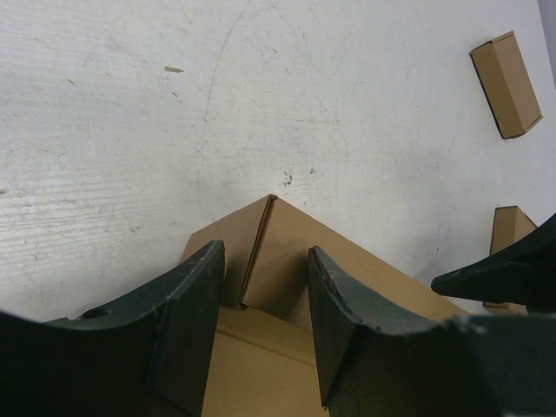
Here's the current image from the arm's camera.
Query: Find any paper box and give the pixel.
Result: (354, 260)
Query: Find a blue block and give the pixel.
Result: I can't see the blue block here.
